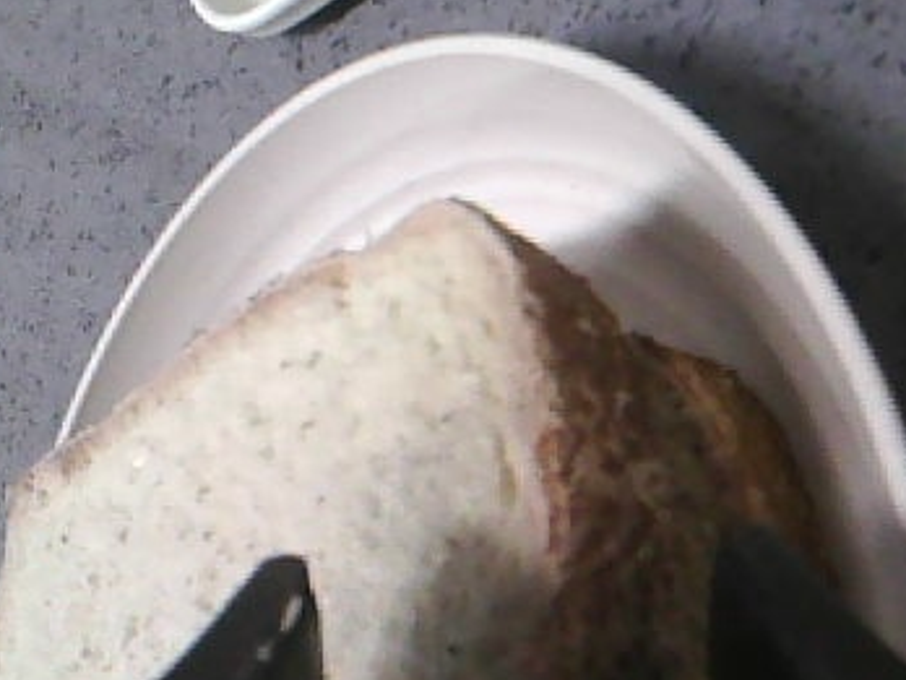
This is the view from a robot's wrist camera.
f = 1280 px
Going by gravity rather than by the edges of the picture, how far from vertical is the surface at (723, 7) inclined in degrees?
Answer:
90
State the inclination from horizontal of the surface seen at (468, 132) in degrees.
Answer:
53
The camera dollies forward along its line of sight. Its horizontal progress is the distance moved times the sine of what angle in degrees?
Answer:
49
